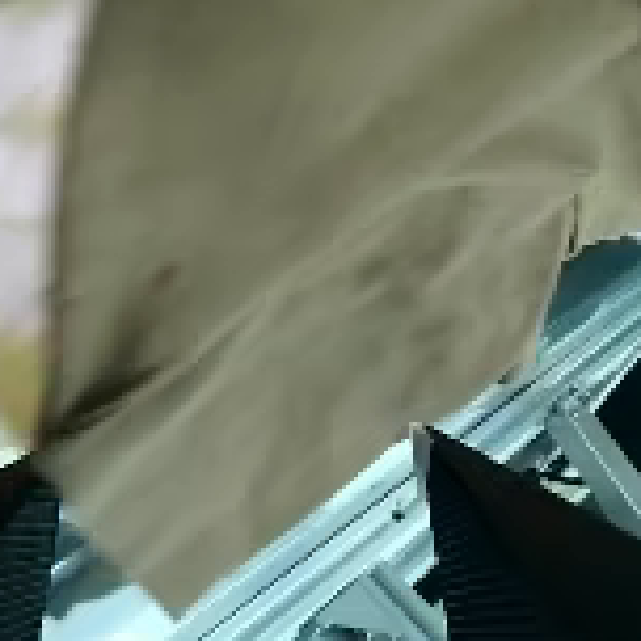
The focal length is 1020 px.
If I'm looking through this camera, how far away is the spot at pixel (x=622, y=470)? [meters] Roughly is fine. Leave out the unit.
0.55
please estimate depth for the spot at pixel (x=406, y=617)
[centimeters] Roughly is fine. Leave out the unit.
44
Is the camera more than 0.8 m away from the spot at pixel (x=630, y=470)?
No
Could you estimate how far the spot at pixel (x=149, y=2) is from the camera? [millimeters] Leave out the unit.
157
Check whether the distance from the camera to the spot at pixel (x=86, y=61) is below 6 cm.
No
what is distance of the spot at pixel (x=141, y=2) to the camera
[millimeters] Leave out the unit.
156
